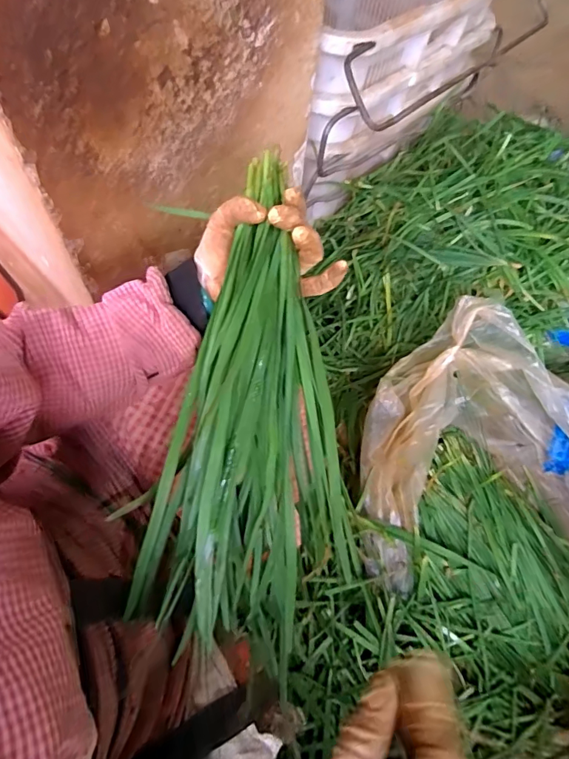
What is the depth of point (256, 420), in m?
0.316
